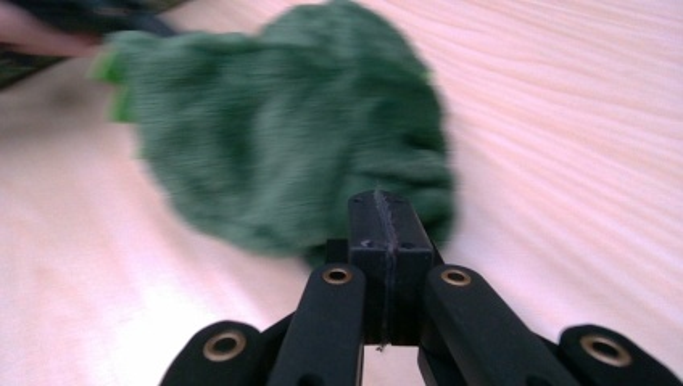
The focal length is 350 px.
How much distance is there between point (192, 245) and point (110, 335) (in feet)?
0.174

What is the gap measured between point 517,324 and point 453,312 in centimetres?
1.0

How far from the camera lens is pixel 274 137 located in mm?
137

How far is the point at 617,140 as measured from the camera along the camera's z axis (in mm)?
183

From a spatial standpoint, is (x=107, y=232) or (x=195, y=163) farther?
(x=107, y=232)

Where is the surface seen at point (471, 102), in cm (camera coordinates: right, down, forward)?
(7.9, -5.5, 21.3)

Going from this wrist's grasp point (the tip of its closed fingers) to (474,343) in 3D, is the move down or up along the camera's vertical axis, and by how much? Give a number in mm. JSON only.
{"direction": "down", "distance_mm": 16}

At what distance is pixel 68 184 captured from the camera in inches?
8.67

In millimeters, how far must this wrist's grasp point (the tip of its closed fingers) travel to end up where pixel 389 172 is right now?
21

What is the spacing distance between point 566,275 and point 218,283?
0.157 metres

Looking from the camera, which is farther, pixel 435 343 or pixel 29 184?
pixel 29 184

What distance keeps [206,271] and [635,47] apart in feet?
0.947

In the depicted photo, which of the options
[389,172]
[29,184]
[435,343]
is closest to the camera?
[435,343]

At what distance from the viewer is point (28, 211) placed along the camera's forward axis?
211 mm

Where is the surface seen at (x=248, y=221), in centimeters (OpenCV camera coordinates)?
(-3.8, 1.2, 14.4)

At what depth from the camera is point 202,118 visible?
13.5 cm

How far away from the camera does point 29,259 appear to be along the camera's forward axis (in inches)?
7.51

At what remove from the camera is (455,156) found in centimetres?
19.1

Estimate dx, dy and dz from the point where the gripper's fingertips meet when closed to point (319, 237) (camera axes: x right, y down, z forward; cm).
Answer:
(-1.6, 0.9, 1.1)

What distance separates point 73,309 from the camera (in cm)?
17.0

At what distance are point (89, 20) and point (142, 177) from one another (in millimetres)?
88

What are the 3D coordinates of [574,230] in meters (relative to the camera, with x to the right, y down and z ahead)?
(0.107, 0.017, 0.159)

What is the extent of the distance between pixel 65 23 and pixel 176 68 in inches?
3.73

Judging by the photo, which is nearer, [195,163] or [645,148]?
[195,163]

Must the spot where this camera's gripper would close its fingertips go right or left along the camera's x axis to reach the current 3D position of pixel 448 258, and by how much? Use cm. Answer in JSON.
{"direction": "right", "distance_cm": 4.0}

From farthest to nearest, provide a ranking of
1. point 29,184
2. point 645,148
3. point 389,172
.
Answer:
1. point 29,184
2. point 645,148
3. point 389,172

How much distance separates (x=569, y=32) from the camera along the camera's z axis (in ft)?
0.777
